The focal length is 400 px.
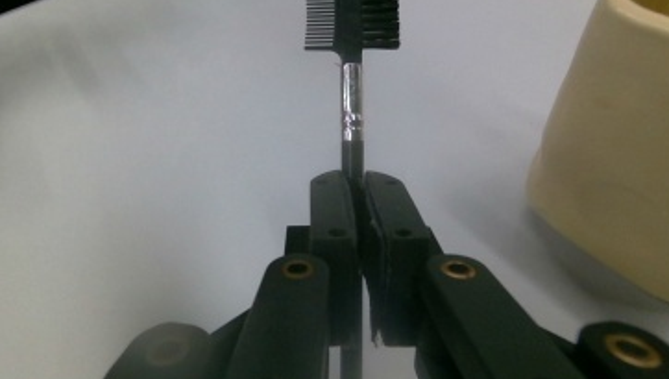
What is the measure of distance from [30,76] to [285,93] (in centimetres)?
25.2

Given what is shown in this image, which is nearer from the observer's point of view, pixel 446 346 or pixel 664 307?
pixel 446 346

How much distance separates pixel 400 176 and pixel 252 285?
0.098m

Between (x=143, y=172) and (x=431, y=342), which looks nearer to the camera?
(x=431, y=342)

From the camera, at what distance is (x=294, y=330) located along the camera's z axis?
5.5cm

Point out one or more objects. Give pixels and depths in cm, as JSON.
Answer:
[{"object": "slim black brow brush", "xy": [352, 71], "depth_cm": 8.7}]

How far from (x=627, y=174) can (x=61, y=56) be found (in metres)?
0.432

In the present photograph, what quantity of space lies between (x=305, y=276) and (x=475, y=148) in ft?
0.610

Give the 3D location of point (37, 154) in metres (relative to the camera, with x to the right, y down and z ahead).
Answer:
(-0.218, -0.026, 0.283)

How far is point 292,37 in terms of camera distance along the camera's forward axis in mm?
318

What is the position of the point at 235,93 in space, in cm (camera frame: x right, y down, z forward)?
(-7.2, -7.0, 28.8)

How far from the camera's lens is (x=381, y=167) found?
23.1cm

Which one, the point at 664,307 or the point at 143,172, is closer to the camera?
the point at 664,307

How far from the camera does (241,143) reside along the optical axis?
25.8 cm

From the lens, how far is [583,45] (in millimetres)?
128

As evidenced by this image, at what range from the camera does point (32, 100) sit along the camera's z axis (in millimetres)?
323

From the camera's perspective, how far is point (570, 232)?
17.8cm

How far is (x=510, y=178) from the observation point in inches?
8.41
